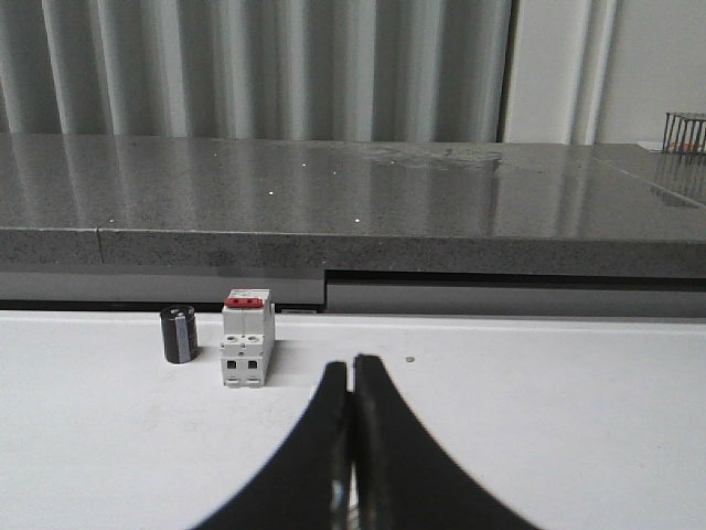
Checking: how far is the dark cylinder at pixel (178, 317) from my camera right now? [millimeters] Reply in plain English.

Measured from the camera, the dark cylinder at pixel (178, 317) is 476 mm away.

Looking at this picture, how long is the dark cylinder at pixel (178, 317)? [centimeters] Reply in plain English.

The overall length of the dark cylinder at pixel (178, 317) works out to 5.1 cm.

